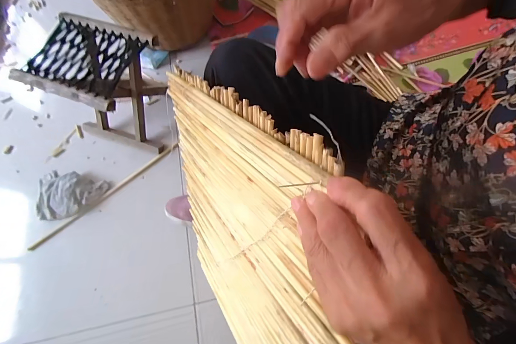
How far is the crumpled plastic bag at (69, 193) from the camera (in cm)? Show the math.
Edges: (38, 187), (111, 187)
Actual size: about 20.5 cm
Size in pixels = 111 - 38 = 73 px
Focal length: about 260 px
Depth = focal length * actual size / size in pixels = 260 * 20.5 / 73 = 73.0 cm
